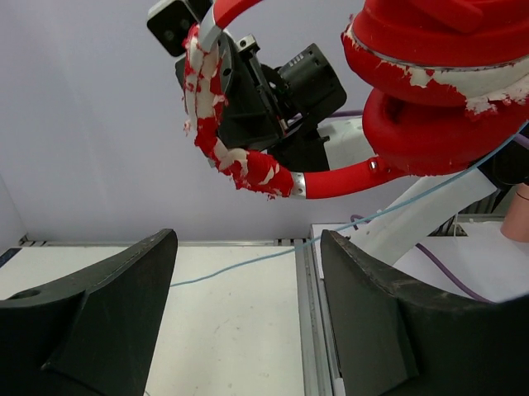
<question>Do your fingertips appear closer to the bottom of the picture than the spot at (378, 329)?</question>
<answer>no</answer>
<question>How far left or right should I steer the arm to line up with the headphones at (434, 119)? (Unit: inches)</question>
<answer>right 3.8</answer>
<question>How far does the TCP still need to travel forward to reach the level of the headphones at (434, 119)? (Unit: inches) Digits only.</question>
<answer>2.3</answer>
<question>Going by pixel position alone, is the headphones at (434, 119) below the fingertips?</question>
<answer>no</answer>
